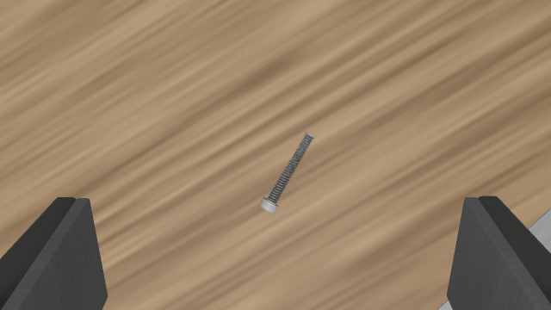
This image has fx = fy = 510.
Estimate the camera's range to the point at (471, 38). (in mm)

I'd say 130 mm.

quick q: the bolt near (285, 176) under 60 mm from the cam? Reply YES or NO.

NO

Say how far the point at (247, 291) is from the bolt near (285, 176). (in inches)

That's roughly 1.3 in.

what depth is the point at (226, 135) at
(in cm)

Roughly 13.5 cm from the viewpoint.

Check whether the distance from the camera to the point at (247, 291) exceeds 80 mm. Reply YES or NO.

YES

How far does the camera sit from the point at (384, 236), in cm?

About 13.2 cm.

